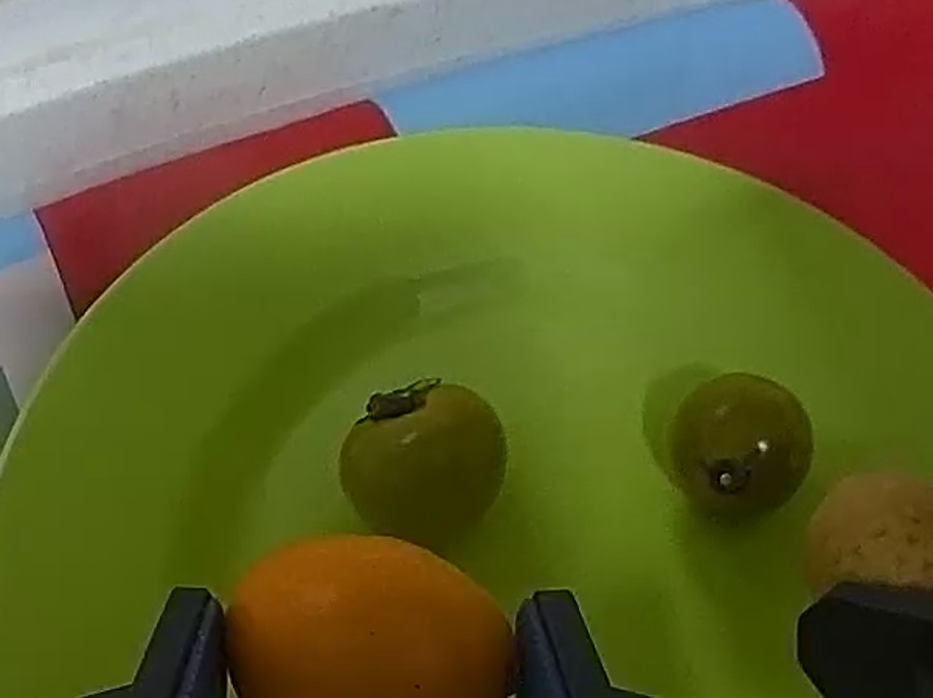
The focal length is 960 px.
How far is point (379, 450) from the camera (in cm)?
15.6
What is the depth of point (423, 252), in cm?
20.0
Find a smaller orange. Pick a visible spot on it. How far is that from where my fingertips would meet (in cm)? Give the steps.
Where the fingertips would meet: pixel (367, 621), depth ≈ 13.1 cm
Smaller orange: pixel (367, 653), depth ≈ 10.5 cm
Forward = object depth − fingertip depth = 10.5 − 13.1 = -2.6 cm
Right of the fingertips ≈ 0.0 cm
Down from the fingertips ≈ -0.3 cm
Straight-line distance = √(forward² + right² + down²) = √((-2.6)² + 0.0² + (-0.3)²) = 2.6 cm
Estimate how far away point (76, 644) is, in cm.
14.2
